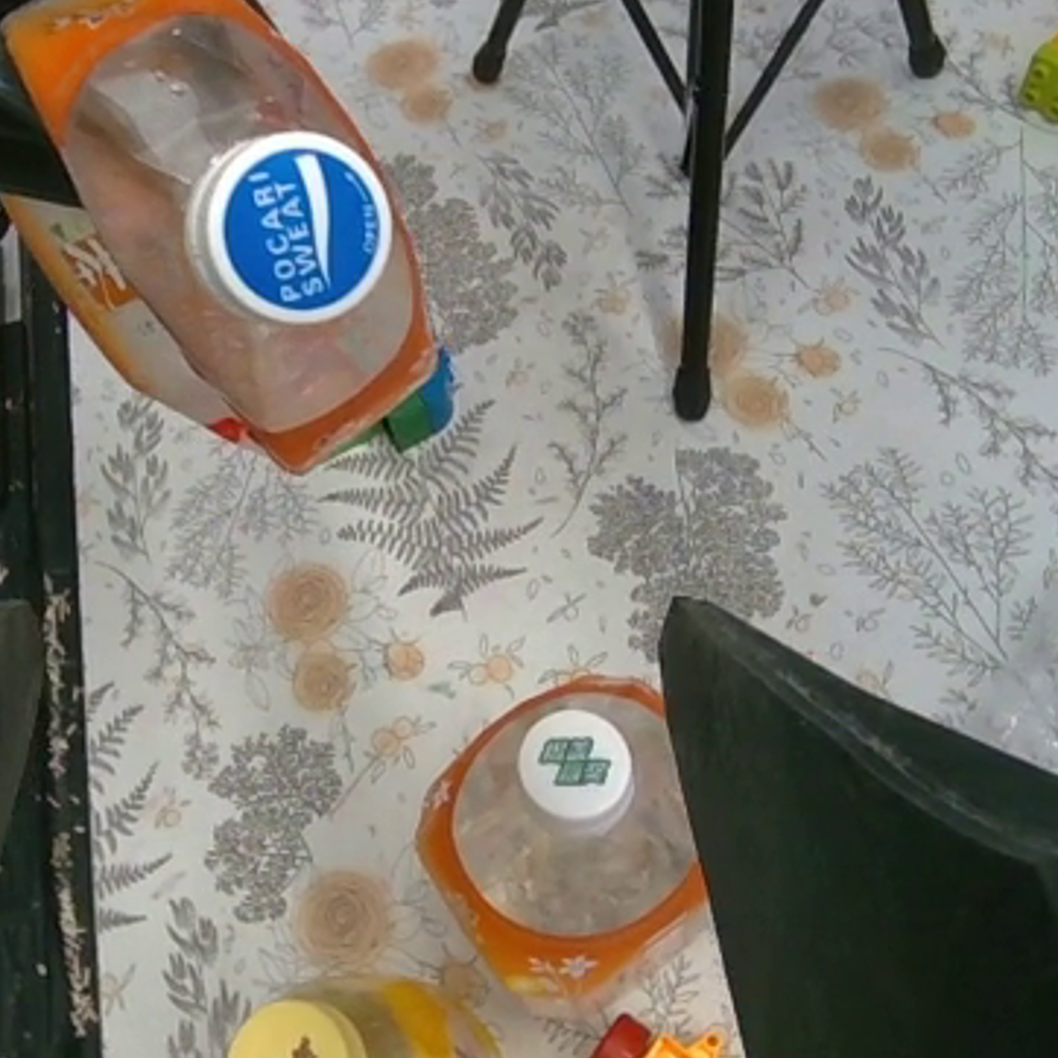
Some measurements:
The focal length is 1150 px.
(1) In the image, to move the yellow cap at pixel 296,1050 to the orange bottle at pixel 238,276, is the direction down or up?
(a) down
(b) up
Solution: b
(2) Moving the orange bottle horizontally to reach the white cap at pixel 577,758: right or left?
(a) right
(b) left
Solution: a
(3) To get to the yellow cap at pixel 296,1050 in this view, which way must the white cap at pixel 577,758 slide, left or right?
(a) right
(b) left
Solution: b
